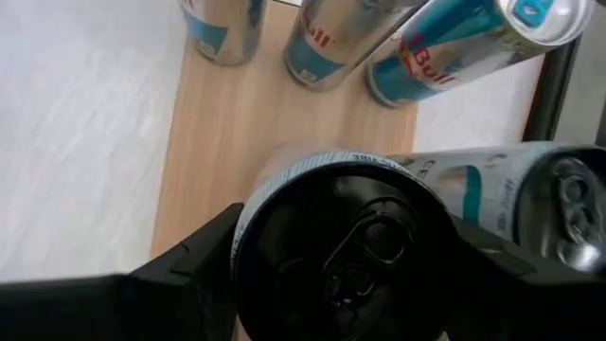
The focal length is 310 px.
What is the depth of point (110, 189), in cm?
25.7
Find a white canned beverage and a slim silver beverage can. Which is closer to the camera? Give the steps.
White canned beverage: pixel (344, 221), depth ≈ 7.4 cm
Slim silver beverage can: pixel (342, 28), depth ≈ 15.2 cm
Comparison: 7.4 < 15.2
Closer to the camera: white canned beverage
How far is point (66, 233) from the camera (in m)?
0.249
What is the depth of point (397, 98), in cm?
23.3
